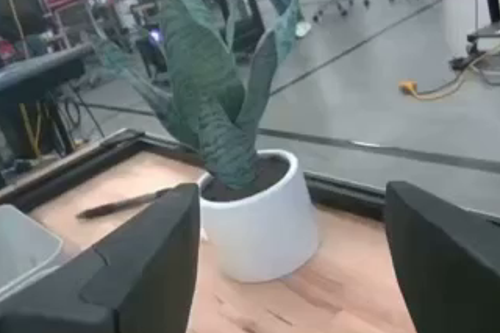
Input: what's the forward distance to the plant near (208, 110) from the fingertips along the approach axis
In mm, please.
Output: 251
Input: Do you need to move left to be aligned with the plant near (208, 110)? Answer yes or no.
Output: Yes.
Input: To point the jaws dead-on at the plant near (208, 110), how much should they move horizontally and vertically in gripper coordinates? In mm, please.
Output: left: 36; down: 73
